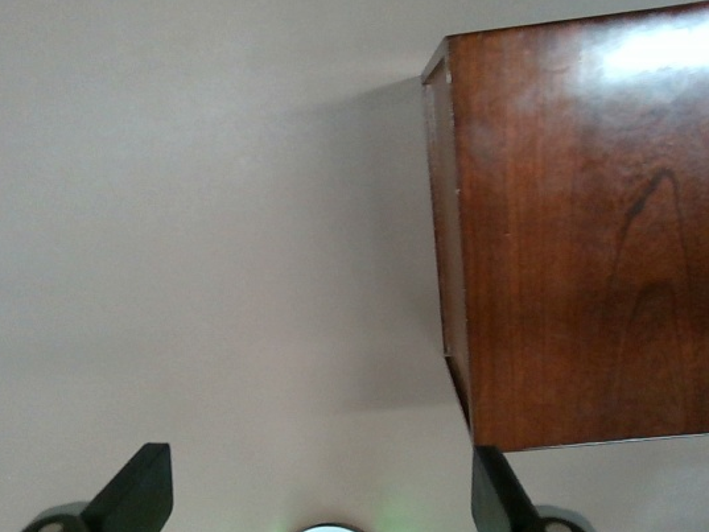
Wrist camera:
Estimate depth: pixel (130, 279). Give it in mm. Answer in JSON.
Answer: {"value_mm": 647}
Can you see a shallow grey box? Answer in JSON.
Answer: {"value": false}
Give a pixel on a wooden box, and its distance along the optical axis in mm. Answer in JSON.
Answer: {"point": [601, 221], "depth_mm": 397}
Which is nearer to us in this shot, pixel (615, 285) or pixel (126, 193)? Answer in JSON.
Answer: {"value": "pixel (615, 285)"}
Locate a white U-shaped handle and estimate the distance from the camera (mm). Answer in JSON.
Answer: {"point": null, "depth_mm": null}
